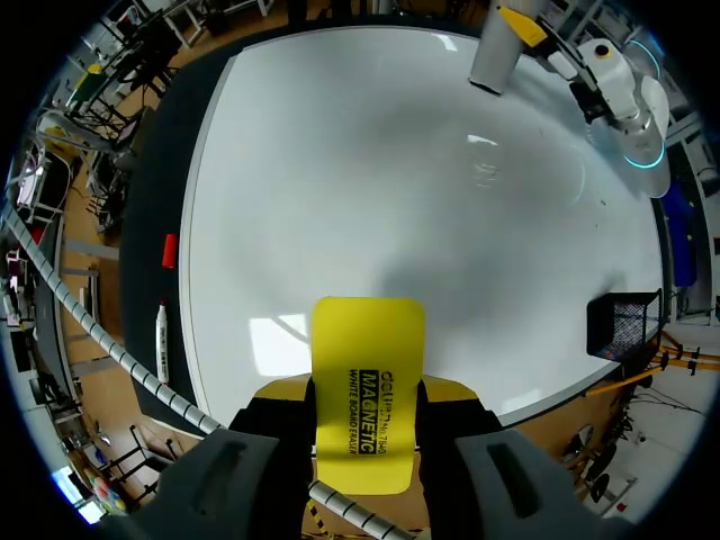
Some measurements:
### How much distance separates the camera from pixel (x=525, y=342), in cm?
Roughly 19.5cm.

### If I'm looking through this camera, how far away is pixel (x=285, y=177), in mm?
Roughly 206mm.

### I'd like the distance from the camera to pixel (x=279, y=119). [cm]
Roughly 21.1cm.

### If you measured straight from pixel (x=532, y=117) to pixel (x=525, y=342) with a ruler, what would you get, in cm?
Roughly 29.6cm.

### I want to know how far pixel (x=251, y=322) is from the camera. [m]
Roughly 0.197m.

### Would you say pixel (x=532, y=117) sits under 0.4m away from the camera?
Yes.

